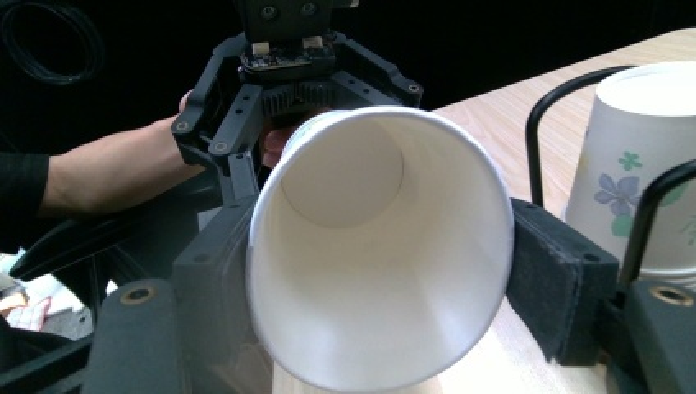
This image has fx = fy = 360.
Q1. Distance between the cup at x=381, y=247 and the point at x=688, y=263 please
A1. That's roughly 14.7 centimetres.

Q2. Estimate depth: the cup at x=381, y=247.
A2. 13.9 centimetres from the camera.

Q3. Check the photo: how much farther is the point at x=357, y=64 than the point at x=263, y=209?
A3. 12.0 centimetres, approximately.

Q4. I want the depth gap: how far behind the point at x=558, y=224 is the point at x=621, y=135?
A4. Estimated 6.9 centimetres.

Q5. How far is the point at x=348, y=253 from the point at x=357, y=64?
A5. That's roughly 11.2 centimetres.

